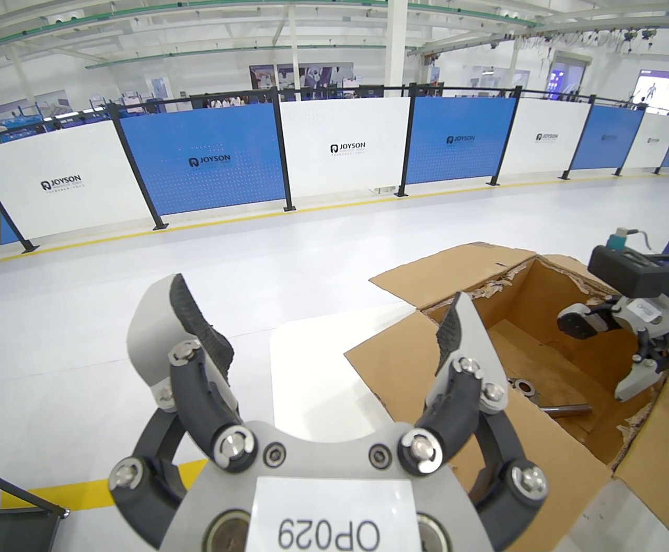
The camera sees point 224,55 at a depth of 638 centimetres.
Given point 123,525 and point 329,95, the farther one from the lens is point 329,95.
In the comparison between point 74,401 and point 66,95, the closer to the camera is point 74,401.
